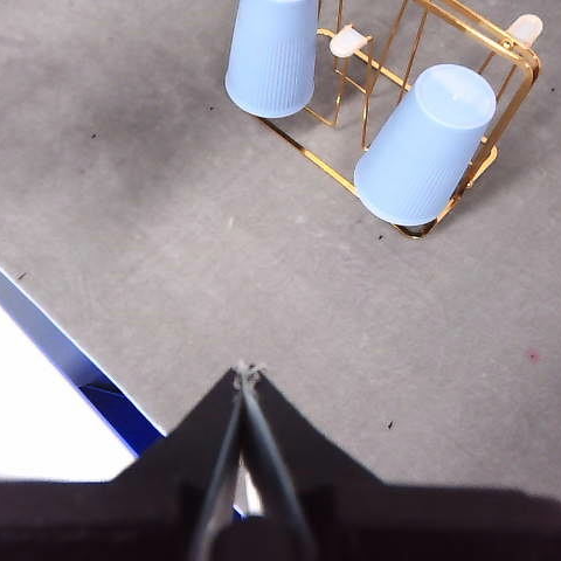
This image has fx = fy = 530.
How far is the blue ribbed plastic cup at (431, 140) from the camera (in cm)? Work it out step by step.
True span ~ 12.4 cm
Endpoints: (379, 216), (477, 75)
Span in the image = sqrt((477 - 379)**2 + (216 - 75)**2) = 172 px
Depth = focal length * true span / span in the image = 530 * 12.4 / 172 = 38.2 cm
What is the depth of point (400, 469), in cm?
41.2
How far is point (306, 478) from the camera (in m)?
0.080
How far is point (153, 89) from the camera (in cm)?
54.1
